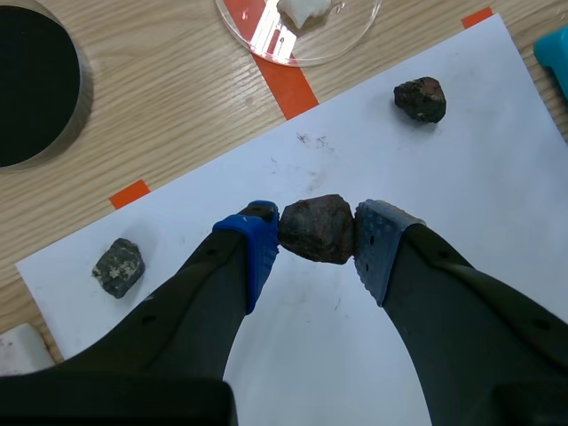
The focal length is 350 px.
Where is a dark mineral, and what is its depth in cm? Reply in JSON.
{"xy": [421, 98], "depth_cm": 17.3}
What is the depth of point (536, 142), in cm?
19.8
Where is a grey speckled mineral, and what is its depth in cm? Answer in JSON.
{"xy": [118, 266], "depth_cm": 16.1}
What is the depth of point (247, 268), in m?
0.121
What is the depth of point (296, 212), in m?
0.135
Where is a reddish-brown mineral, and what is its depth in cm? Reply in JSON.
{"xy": [317, 228], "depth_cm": 13.2}
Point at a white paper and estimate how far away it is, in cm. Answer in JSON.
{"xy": [461, 204], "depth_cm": 19.4}
